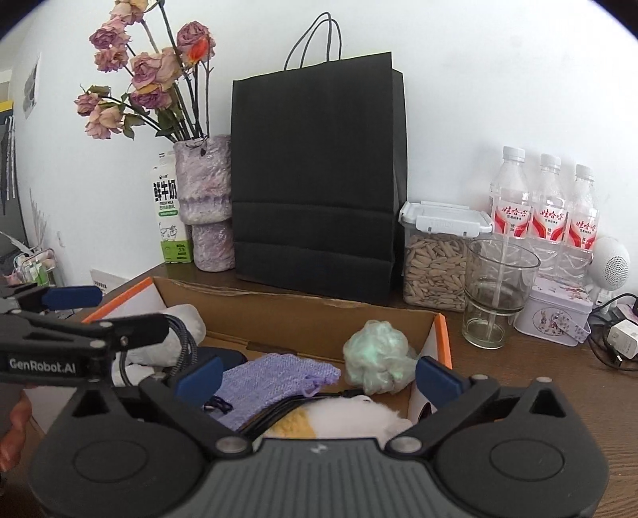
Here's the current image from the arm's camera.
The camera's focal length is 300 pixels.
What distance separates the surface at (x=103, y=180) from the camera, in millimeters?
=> 743mm
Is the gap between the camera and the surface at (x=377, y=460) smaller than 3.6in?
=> Yep
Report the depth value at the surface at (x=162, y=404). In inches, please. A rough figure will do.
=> 3in
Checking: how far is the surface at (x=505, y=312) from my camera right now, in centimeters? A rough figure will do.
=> 27cm
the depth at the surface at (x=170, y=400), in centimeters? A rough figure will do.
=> 7cm
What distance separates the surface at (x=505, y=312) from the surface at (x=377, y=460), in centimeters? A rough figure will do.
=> 29cm
